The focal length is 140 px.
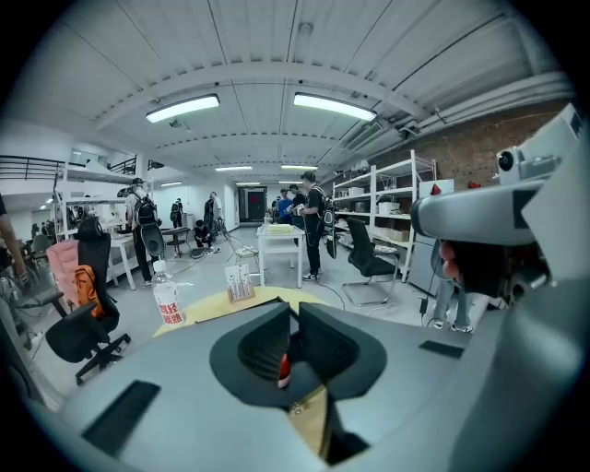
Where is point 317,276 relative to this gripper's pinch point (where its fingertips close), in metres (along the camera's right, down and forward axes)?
(0.374, 0.611, 2.088)

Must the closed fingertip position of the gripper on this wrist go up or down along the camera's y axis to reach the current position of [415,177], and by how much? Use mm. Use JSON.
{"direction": "up", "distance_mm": 878}

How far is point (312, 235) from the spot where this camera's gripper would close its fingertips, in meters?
1.91

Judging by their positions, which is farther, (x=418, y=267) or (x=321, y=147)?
(x=321, y=147)

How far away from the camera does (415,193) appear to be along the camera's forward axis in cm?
155.2

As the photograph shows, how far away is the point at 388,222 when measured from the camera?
2.74 m

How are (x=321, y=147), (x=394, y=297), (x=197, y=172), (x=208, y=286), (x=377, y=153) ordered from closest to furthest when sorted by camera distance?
(x=394, y=297) → (x=208, y=286) → (x=377, y=153) → (x=321, y=147) → (x=197, y=172)

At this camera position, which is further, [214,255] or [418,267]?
[214,255]

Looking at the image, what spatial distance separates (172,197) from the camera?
4402 mm

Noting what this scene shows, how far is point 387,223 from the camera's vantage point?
278.1 centimetres

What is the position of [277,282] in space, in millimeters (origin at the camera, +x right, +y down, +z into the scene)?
(-245, 713, 2028)

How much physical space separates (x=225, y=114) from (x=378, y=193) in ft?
10.57

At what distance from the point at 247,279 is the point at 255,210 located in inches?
199.36

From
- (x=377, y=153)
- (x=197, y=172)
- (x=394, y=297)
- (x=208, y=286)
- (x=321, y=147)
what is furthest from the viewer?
(x=197, y=172)

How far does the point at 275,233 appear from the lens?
5.560 feet

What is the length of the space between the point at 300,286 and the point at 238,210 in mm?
4362

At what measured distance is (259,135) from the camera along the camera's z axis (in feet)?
9.31

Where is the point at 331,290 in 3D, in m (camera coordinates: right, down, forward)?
(0.511, 0.762, 1.797)

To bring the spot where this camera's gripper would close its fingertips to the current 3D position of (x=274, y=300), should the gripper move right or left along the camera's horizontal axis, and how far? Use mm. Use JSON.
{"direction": "left", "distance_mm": 67}

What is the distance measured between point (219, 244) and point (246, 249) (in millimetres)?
2534

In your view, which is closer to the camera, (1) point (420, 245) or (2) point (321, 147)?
(1) point (420, 245)

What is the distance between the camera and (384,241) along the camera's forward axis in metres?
2.33

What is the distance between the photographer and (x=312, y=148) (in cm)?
358.5

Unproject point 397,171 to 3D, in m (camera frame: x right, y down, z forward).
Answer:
(1.923, -1.201, 2.090)

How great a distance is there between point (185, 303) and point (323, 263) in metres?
2.40

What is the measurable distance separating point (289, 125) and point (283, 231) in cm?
238.3

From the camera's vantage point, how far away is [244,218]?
5247mm
